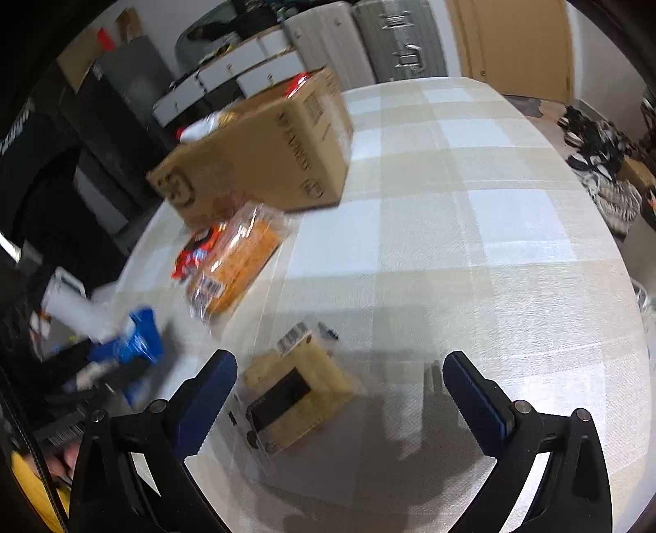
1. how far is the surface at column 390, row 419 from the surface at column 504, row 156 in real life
It's about 27.9 centimetres.
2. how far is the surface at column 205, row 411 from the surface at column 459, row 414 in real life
It's about 12.9 centimetres.
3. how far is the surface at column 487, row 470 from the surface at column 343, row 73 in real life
It's about 150.4 centimetres.
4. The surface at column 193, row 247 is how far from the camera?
Estimated at 24.9 centimetres.
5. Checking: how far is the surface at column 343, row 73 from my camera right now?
Roughly 97.9 centimetres.
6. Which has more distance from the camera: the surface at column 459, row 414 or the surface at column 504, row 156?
The surface at column 504, row 156 is the farther one.
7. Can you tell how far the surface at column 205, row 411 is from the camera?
The surface at column 205, row 411 sits about 7.3 centimetres away.
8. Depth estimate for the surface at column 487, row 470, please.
The camera is 9.3 centimetres from the surface at column 487, row 470.
